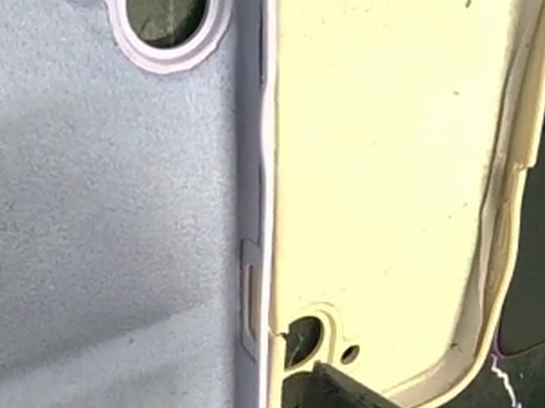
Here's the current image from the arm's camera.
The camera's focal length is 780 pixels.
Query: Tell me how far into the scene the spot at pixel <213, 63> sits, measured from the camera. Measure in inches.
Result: 6.0 inches
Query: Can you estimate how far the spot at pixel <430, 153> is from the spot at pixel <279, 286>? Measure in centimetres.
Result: 4.7 centimetres
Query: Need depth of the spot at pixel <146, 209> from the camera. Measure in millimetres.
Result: 155 millimetres
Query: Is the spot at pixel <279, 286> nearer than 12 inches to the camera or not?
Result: Yes
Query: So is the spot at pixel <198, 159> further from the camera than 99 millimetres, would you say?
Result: Yes
